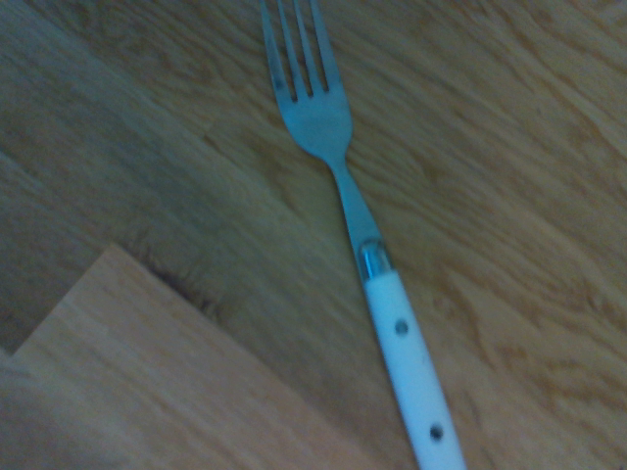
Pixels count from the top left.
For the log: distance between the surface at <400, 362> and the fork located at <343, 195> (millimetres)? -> A string stretched from the surface at <400, 362> to the fork located at <343, 195> would measure 67 millimetres.
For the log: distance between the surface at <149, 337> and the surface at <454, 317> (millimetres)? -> A string stretched from the surface at <149, 337> to the surface at <454, 317> would measure 114 millimetres.
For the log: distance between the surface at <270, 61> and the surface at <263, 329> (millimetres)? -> A string stretched from the surface at <270, 61> to the surface at <263, 329> would measure 109 millimetres.
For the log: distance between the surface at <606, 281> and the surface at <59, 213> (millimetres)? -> A string stretched from the surface at <606, 281> to the surface at <59, 213> would measure 212 millimetres.
